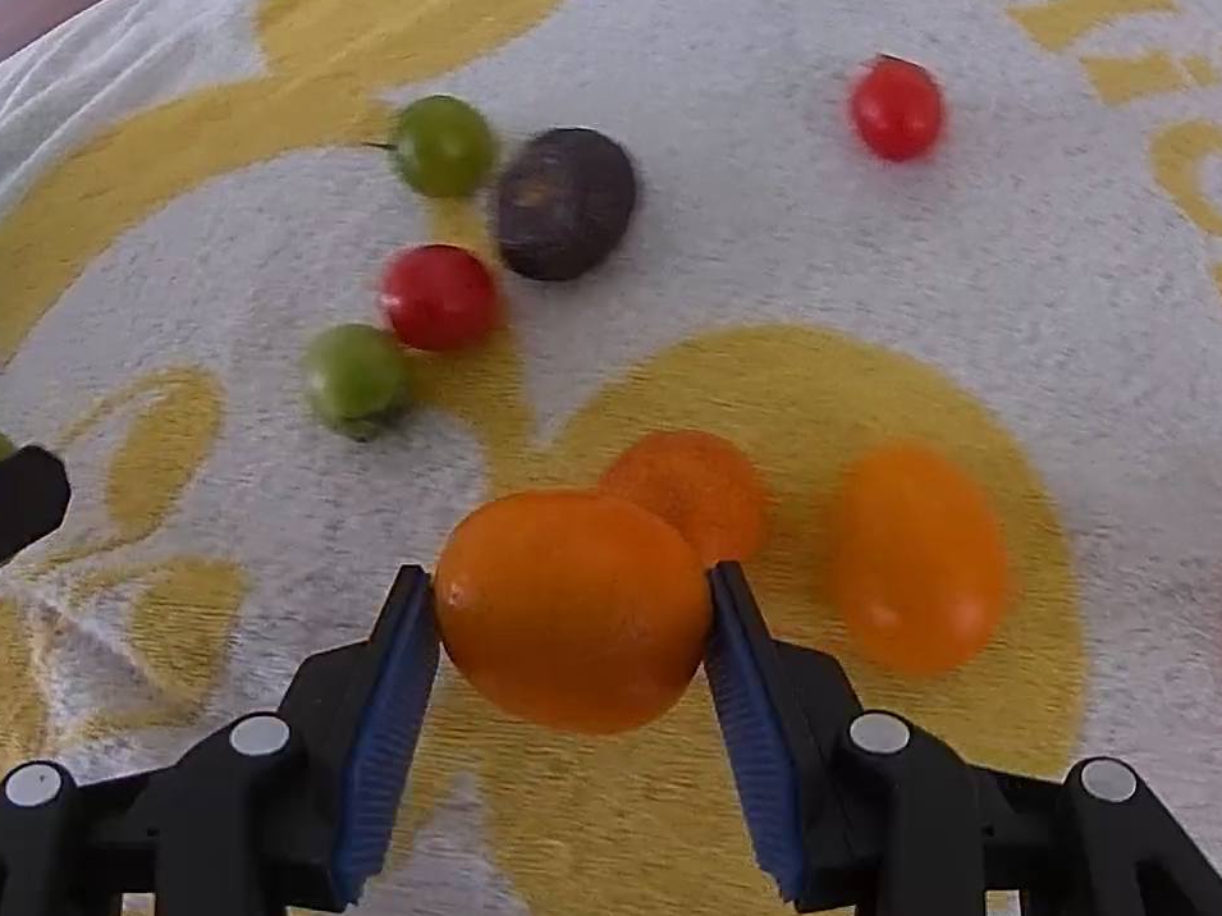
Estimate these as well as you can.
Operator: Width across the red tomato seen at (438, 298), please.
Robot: 2.9 cm.
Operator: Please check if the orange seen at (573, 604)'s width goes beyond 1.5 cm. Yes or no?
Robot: Yes.
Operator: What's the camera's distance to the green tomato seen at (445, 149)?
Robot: 20.9 cm.
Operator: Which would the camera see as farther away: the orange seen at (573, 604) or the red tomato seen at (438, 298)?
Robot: The red tomato.
